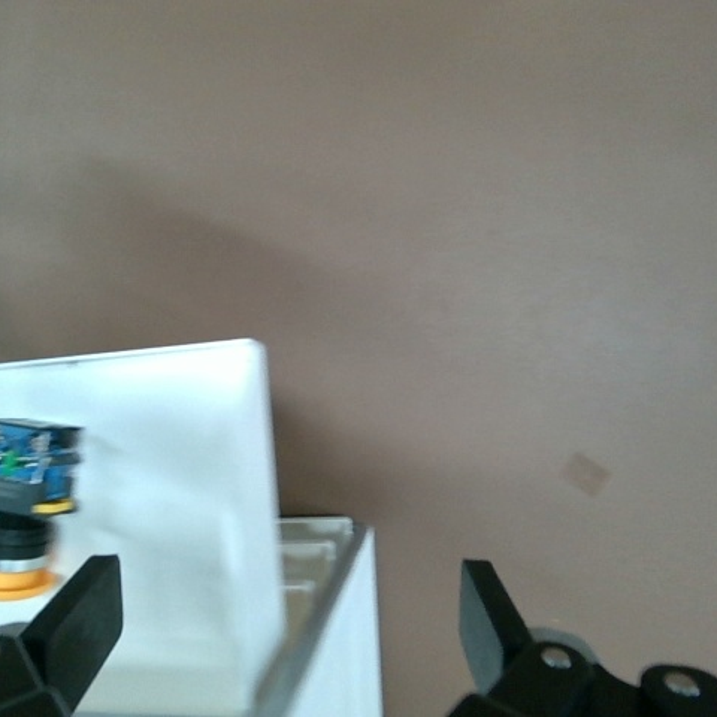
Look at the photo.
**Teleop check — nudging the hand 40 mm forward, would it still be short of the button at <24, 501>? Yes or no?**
Yes

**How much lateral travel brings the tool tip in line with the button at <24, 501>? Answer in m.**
My estimate is 0.126 m left.

